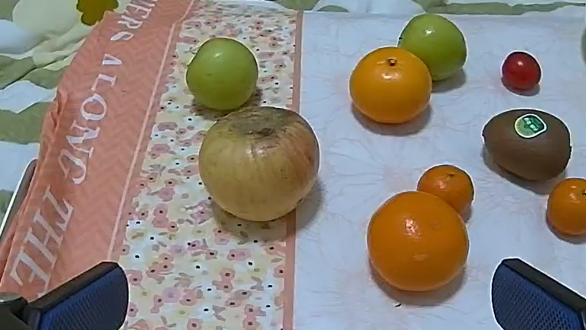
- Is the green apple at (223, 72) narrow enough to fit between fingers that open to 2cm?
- no
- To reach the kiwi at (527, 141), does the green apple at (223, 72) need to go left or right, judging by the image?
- right
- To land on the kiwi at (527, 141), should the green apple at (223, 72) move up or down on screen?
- down
